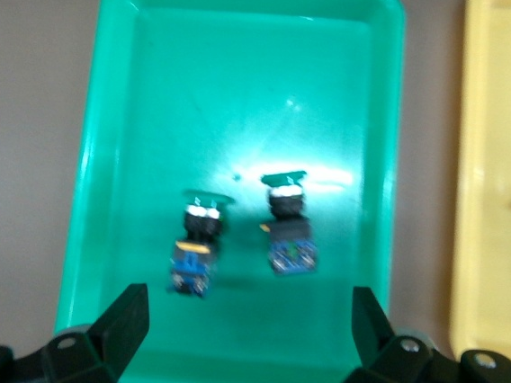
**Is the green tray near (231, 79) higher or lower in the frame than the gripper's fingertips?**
The green tray near (231, 79) is higher in the frame.

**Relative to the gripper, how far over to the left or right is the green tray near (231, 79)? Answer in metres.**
0.027 m left, approximately.

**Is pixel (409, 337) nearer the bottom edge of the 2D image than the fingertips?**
Yes.

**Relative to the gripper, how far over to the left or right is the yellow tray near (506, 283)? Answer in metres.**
0.201 m right, approximately.

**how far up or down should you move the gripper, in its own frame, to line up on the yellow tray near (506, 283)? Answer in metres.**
Move 0.048 m down.

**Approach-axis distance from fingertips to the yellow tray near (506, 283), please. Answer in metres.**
0.112 m in the pointing direction.

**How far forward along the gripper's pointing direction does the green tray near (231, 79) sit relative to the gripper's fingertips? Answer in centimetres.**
15.5 cm from the fingertips.

